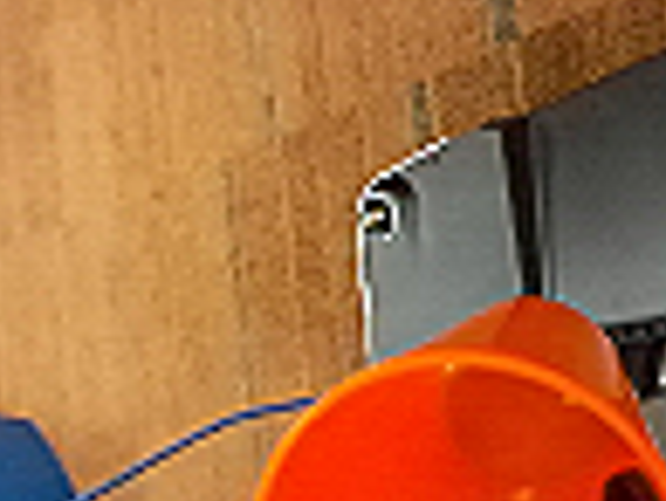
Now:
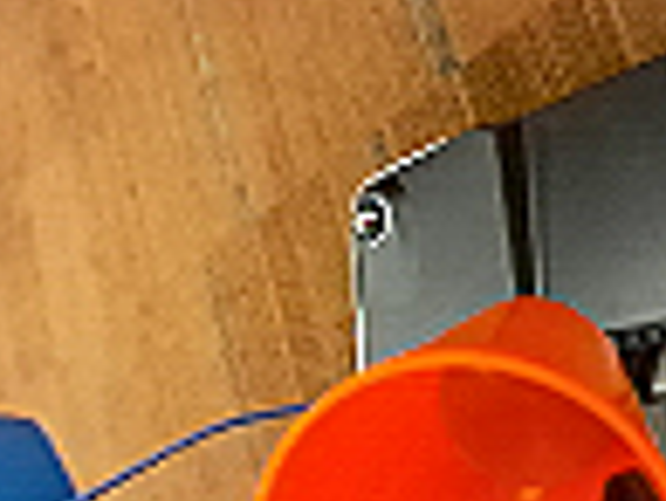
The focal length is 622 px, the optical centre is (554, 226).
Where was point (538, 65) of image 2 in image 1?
[602, 58]
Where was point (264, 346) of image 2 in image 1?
[271, 264]
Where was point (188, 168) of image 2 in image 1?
[218, 65]
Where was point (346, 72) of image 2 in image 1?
[397, 10]
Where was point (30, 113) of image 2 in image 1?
out of view
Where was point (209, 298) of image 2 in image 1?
[223, 203]
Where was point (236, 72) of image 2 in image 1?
out of view
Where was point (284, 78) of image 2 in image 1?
out of view
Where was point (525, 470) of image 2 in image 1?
moved
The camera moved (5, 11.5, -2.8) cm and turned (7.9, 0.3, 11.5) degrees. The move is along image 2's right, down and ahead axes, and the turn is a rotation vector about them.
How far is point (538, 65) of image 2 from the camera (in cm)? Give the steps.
In image 1: (602, 58)
Lens distortion: small
Without the rotation = (602, 58) rotated by (-7.9, -0.3, -11.5) degrees = (572, 141)
Parallax in y = 141 - 65 = 76 px
Pixels from centre = 141 - 226 = -85 px
Depth = (focal length * move down - pixels from centre * move ahead) / parallax = (622 * 11.5 - (-85) * (-2.8)) / 76 = (7153 - 238) / 76 = 6915 / 76 = 91.0 cm
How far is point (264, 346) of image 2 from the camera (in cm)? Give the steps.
In image 1: (271, 264)
Lens distortion: small
Without the rotation = (271, 264) rotated by (-7.9, -0.3, -11.5) degrees = (282, 409)
Parallax in y = 409 - 346 = 63 px
Pixels from centre = 409 - 226 = 183 px
Depth = (focal length * move down - pixels from centre * move ahead) / parallax = (622 * 11.5 - 183 * (-2.8)) / 63 = (7153 - (-512.4)) / 63 = 7665.4 / 63 = 121.7 cm
